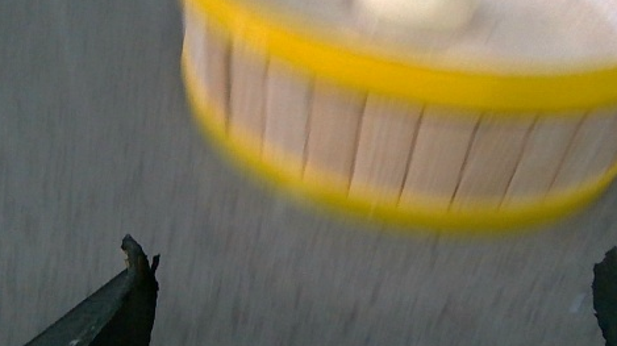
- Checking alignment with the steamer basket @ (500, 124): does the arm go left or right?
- right
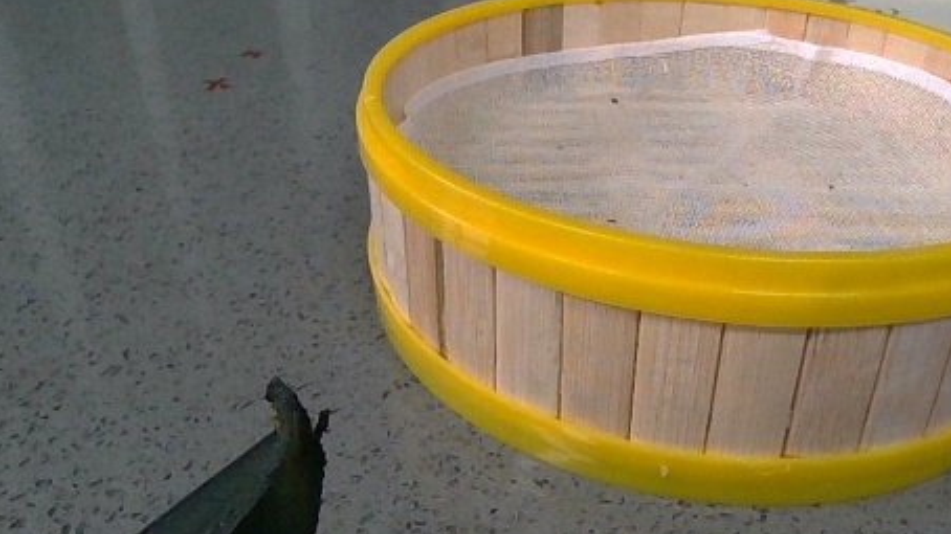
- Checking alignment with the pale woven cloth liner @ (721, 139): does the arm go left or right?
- right
